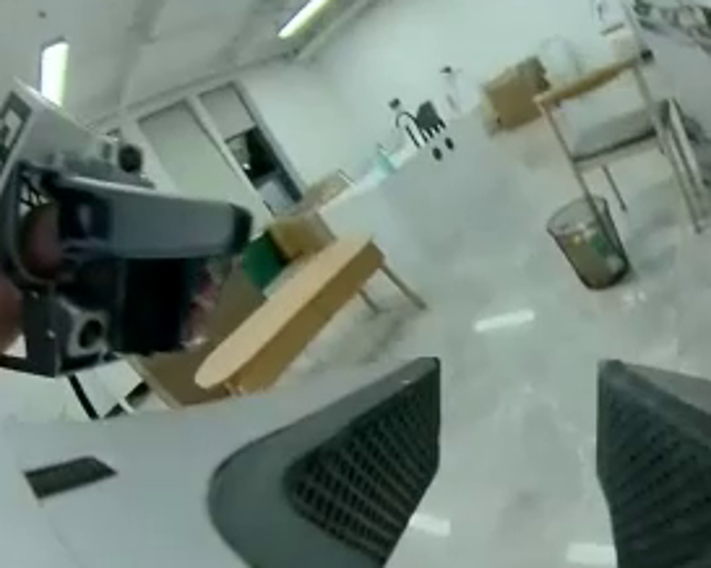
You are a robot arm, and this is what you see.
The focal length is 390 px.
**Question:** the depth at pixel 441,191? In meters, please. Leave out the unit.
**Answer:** 2.725

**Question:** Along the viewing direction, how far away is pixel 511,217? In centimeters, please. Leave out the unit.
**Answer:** 222.6

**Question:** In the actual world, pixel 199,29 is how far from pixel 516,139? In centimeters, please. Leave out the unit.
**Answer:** 376.7

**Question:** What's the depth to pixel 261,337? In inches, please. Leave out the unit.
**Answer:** 65.3

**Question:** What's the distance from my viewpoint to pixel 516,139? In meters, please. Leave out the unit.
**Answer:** 3.717

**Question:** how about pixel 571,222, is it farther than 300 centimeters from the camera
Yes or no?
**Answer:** No

